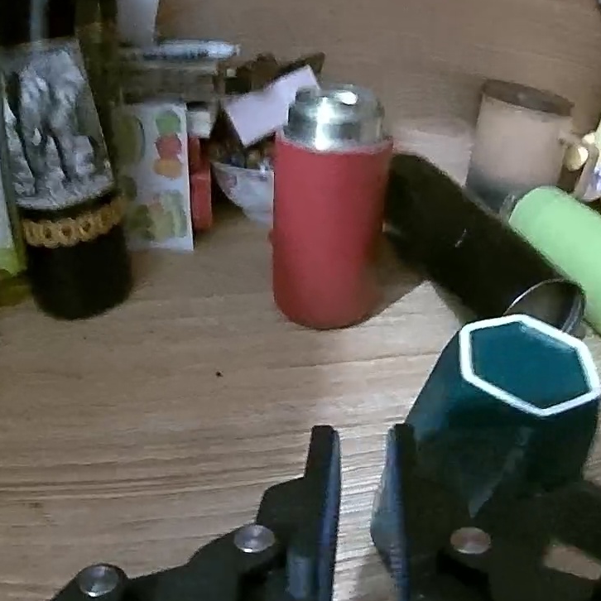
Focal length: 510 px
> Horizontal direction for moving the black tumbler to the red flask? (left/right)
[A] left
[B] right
A
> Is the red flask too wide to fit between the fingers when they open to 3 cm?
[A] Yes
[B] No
A
